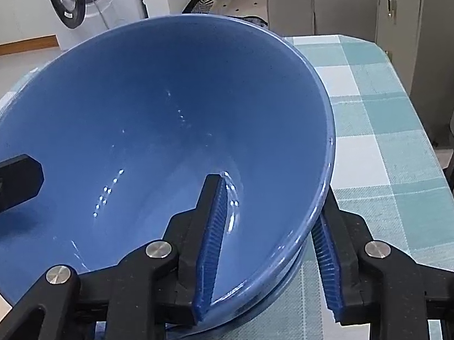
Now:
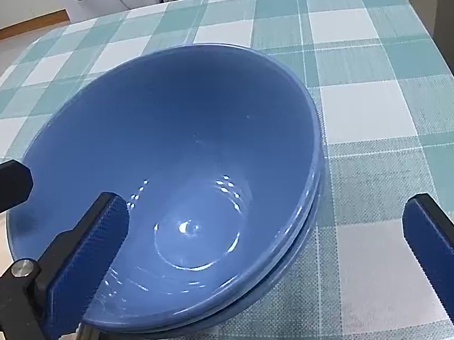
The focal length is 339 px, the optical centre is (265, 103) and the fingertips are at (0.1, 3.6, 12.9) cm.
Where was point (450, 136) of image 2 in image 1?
[419, 185]
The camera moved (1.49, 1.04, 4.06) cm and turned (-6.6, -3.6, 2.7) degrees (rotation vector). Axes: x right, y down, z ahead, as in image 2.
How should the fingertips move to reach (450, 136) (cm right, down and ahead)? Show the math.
Same point in image 1: (419, 185)
Lens distortion: too large to triangulate
Estimated depth ≈ 25.0 cm
Right of the camera ≈ 15.3 cm
Down from the camera ≈ 2.8 cm
From the fingertips = (right, down, depth) − fingertips = (15.3, 2.8, 25.0) − (0.1, 3.6, 12.9) = (15.2, -0.8, 12.1) cm
Would the fingertips close on that exact spot? no
